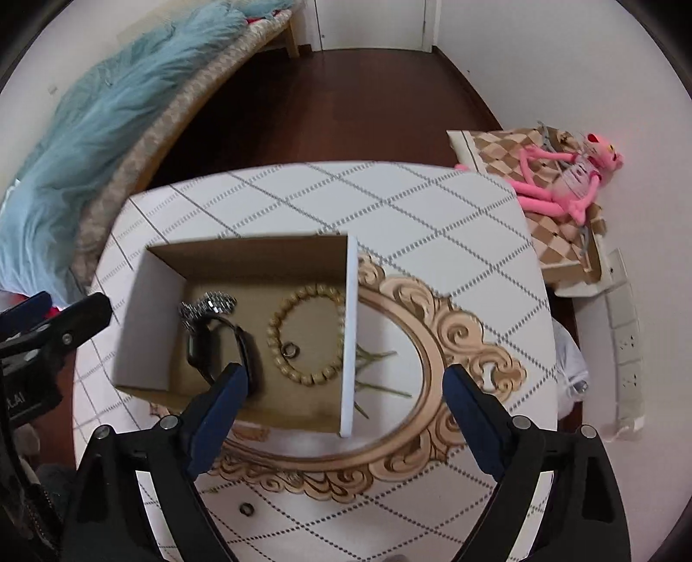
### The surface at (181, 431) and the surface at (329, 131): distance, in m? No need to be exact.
1.17 metres

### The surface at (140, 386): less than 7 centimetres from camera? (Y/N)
N

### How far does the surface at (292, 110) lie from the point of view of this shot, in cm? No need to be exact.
107 centimetres

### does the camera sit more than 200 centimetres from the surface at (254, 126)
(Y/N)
N

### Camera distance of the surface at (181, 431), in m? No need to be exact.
0.06 metres

